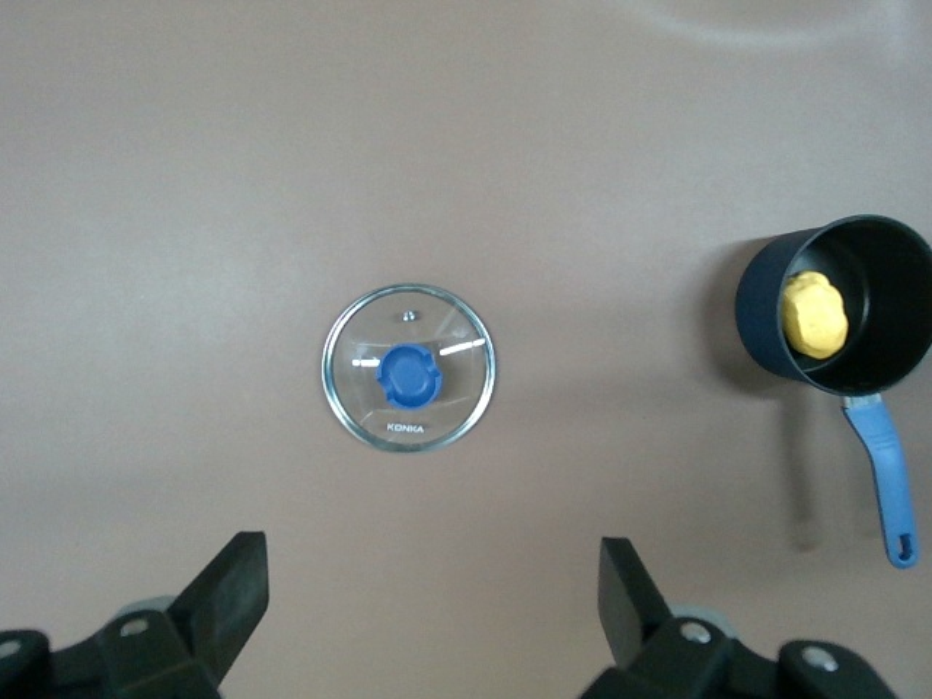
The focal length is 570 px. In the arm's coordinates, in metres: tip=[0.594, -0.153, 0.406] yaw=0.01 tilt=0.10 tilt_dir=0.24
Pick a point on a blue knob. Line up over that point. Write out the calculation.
Blue knob: at (409, 377)
Going straight down, the gripper lands at: (424, 399)
Error right in the image ~ -0.013 m
Error up in the image ~ 0.020 m
Image right, in the arm's axes = (cos(yaw), sin(yaw)) = (cos(0.01), sin(0.01)) = (1.000, 0.010)
Image up, in the arm's axes = (-sin(yaw), cos(yaw)) = (-0.010, 1.000)
Move = error right * image right + error up * image up = -0.013 * (1.000, 0.010) + 0.020 * (-0.010, 1.000) = (-0.013, 0.020) m
Goal = tip + move = (0.594, -0.153) + (-0.013, 0.020) = (0.581, -0.133) m
Distance to move = sqrt((-0.013)**2 + 0.020**2) = 0.024 m
Lined up already (within 0.02 m)? 0.024 >= 0.02, so no
